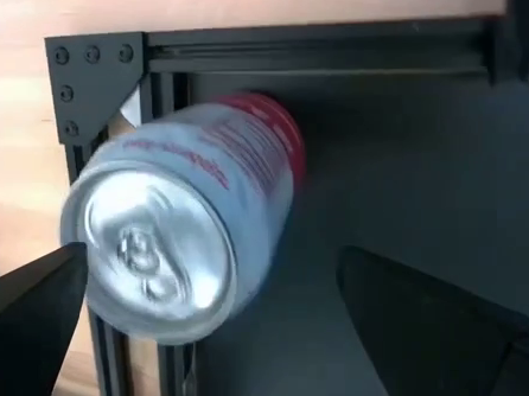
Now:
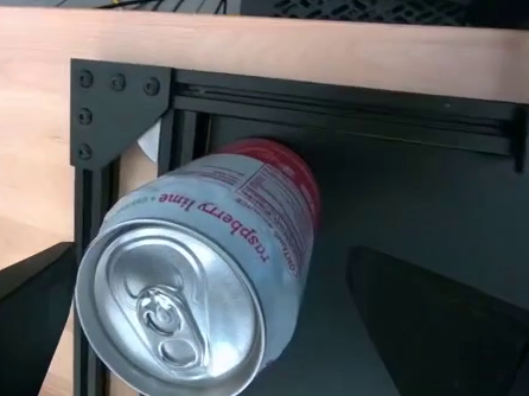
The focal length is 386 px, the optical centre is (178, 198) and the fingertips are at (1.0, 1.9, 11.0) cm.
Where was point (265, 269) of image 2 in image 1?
[228, 197]
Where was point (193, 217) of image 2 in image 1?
[155, 155]
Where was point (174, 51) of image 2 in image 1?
[143, 15]
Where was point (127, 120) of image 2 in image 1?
[107, 90]
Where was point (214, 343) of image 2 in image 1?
[192, 276]
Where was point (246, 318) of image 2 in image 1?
[217, 247]
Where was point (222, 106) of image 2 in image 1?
[197, 63]
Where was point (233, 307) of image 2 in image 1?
[203, 238]
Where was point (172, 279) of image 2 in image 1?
[146, 220]
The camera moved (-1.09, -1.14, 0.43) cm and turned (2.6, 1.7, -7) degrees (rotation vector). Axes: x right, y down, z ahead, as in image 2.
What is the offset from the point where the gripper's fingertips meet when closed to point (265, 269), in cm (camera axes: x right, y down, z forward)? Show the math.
Match in image 1: (228, 197)
Lens distortion: small
Without the rotation = (228, 197) rotated by (-2.6, -1.7, 7) degrees = (215, 220)
Parallax in x = 215 - 265 = -50 px
Pixels from centre = 215 - 178 = 37 px
Depth = (focal length * move right - pixels from centre * move ahead) / parallax = (386 * (-1.09) - 37 * 0.43) / (-50) = (-420.74 - 15.91) / (-50) = -436.65 / (-50) = 8.7 cm
Right of the camera = (x - centre x) * depth / focal length = (265 - 178) * 8.7 / 386 = 2.0 cm
Down from the camera = (y - centre y) * depth / focal length = (269 - 198) * 8.7 / 386 = 1.6 cm
From the fingertips = (right, down, depth) - fingertips = (2.0, 1.6, 8.7) - (1.0, 1.9, 11.0) = (1.0, -0.3, -2.3) cm
Between the fingers? maybe
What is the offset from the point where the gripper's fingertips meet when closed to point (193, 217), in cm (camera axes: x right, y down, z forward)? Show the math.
Match in image 1: (155, 155)
Lens distortion: small
Without the rotation = (155, 155) rotated by (-2.6, -1.7, 7) degrees = (148, 169)
Parallax in y = 169 - 217 = -48 px
Pixels from centre = 169 - 198 = -29 px
Depth = (focal length * move down - pixels from centre * move ahead) / parallax = (386 * (-1.14) - (-29) * 0.43) / (-48) = (-440.04 - (-12.47)) / (-48) = -427.57 / (-48) = 8.9 cm
Right of the camera = (x - centre x) * depth / focal length = (193 - 178) * 8.9 / 386 = 0.3 cm
Down from the camera = (y - centre y) * depth / focal length = (217 - 198) * 8.9 / 386 = 0.4 cm
From the fingertips = (right, down, depth) - fingertips = (0.3, 0.4, 8.9) - (1.0, 1.9, 11.0) = (-0.7, -1.5, -2.1) cm
Between the fingers? no
